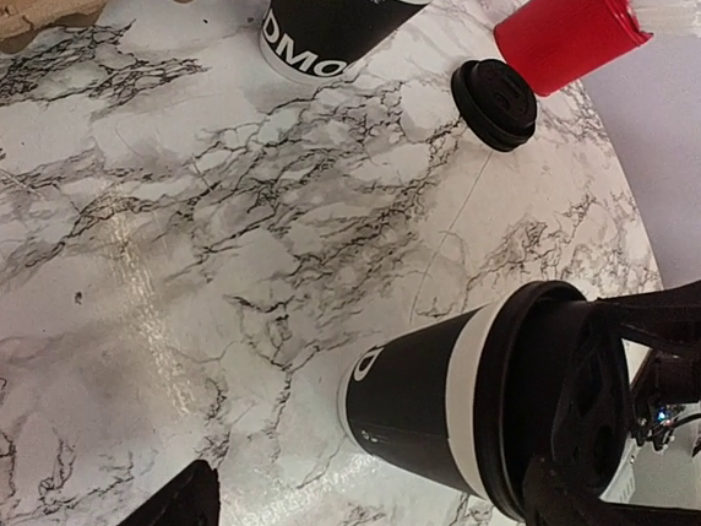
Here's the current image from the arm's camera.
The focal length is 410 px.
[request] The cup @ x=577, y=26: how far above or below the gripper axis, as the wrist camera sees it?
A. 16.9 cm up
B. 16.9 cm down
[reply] A.
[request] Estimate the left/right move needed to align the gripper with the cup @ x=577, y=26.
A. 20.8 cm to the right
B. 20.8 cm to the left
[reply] A.
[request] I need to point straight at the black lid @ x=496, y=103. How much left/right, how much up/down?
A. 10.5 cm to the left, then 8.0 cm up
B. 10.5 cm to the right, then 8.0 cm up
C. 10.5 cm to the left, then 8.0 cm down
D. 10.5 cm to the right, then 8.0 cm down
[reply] B.
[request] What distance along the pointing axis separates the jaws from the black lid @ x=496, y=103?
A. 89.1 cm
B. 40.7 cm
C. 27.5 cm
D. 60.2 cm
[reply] C.
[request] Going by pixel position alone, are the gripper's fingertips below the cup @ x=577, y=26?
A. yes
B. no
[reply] A.
